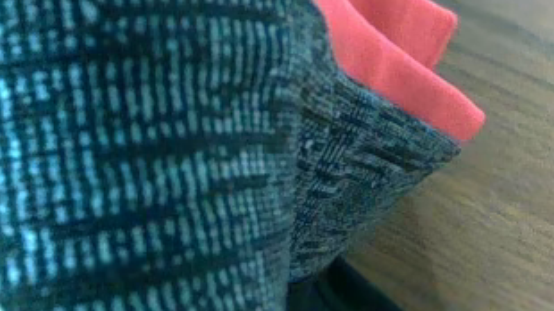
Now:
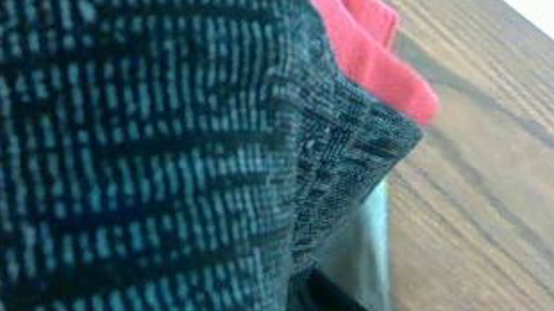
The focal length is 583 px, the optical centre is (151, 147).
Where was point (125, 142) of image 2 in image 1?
moved
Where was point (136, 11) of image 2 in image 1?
moved
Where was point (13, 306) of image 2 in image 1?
moved
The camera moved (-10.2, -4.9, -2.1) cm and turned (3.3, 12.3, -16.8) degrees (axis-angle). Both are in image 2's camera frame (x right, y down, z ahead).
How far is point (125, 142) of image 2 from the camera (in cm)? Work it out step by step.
In image 1: it moved, so can't triangulate
Depth by eye ≈ 6.0 cm
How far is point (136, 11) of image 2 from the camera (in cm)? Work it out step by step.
In image 1: it moved, so can't triangulate
Depth by eye ≈ 6.0 cm
